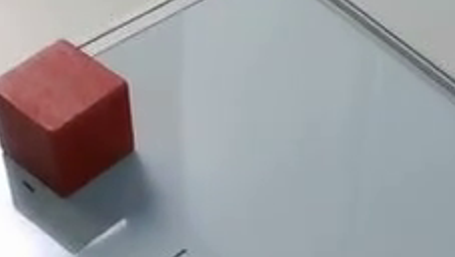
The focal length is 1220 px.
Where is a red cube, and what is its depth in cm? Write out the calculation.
Location: (61, 107)
Edge pixels: (8, 154), (121, 77)
Span in pixels = sqrt((121 - 8)^2 + (154 - 77)^2) = 137 px
Real span: about 7.3 cm
Depth = focal length * real span / span in pixels = 1220 * 7.3 / 137 = 65.0 cm
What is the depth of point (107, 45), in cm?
70.0
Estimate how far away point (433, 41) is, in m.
0.727
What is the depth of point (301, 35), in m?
0.718
